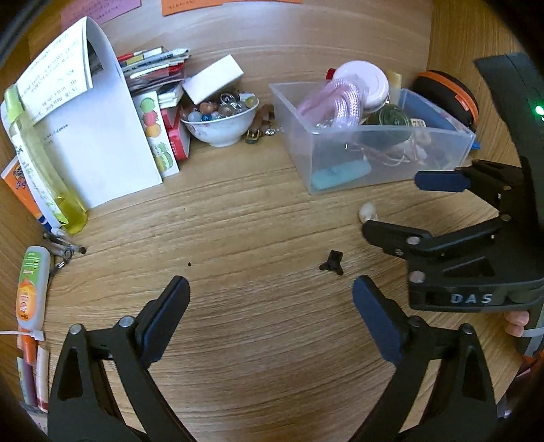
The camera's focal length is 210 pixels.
What's the camera depth reading for the surface at [203, 333] (centimeters)? Format: JSON
Answer: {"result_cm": 12.1}
distance from camera to the surface at [169, 93] (centimeters)? Format: JSON
Answer: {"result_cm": 17.4}
Using depth, how far is the surface at [169, 93] from the surface at [260, 397] (centimeters)? Format: JSON
Answer: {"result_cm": 27.6}
Depth estimate for the surface at [260, 397], please. [centimeters] Format: JSON
Answer: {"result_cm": 9.3}
Kindly provide the distance between the surface at [198, 118] and the surface at [247, 359]. [centimeters] Format: JSON
Answer: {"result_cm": 24.3}
How far are the surface at [276, 121] and the surface at [203, 333] from each other (centimeters)? Format: JSON
Answer: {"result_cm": 27.0}
The surface at [198, 118] or the surface at [247, 359], which one's closer? Format: JSON
Answer: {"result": "surface at [247, 359]"}
